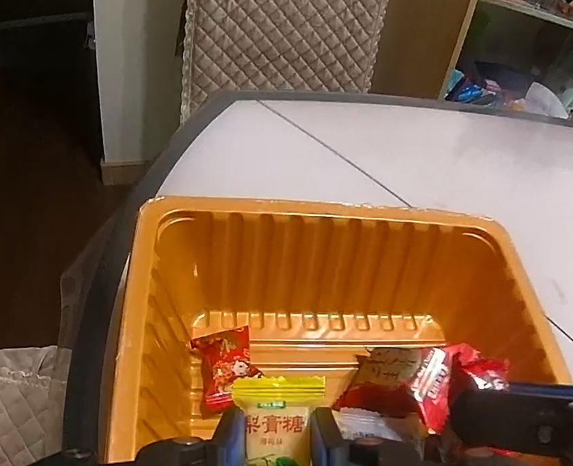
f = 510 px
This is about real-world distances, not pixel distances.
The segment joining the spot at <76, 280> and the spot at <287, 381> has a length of 20.7 cm.
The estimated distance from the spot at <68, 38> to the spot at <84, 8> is 28.1 cm.
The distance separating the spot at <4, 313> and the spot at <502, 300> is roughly 117.3 cm.
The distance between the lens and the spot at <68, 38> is 219.5 cm.
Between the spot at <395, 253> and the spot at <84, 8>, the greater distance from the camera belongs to the spot at <84, 8>.
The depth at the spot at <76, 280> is 31.3 cm.
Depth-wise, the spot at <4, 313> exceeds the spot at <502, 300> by 82.7 cm.
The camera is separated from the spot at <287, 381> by 16.1 cm.
